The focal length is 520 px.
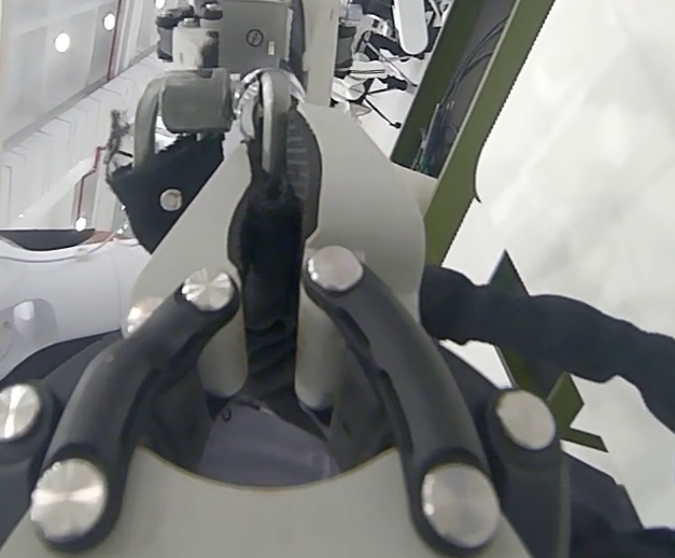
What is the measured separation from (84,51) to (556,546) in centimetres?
620.0

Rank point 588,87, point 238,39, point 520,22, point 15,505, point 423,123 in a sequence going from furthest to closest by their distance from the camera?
point 423,123 > point 520,22 > point 588,87 > point 238,39 > point 15,505

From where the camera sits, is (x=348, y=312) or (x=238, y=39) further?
(x=238, y=39)

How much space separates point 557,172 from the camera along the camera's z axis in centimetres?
43.8

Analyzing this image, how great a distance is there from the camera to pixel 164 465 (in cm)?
6.8

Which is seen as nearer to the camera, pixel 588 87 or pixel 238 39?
pixel 238 39

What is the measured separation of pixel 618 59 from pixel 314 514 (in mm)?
428

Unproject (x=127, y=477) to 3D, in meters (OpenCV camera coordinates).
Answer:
(-0.026, 0.024, 0.066)

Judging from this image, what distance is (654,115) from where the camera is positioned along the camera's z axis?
0.341m

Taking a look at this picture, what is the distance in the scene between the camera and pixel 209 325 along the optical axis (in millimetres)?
84

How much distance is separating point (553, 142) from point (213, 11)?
1.148ft

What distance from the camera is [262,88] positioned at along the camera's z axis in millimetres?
115

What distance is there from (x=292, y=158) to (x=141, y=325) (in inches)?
2.04

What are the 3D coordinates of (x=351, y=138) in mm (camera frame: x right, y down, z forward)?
(4, -31, 112)

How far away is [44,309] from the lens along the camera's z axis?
44.6 centimetres

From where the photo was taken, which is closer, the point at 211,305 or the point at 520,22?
the point at 211,305

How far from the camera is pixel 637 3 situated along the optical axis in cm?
35.9

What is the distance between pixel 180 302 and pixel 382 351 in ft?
0.107

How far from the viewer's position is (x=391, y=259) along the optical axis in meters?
0.100

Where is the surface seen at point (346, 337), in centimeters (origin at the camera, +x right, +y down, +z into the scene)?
(0.1, 0.9, 8.7)

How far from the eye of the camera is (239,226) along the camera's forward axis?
4.09 inches

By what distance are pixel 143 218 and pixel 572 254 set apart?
1.119 feet

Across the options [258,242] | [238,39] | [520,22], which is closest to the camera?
[258,242]
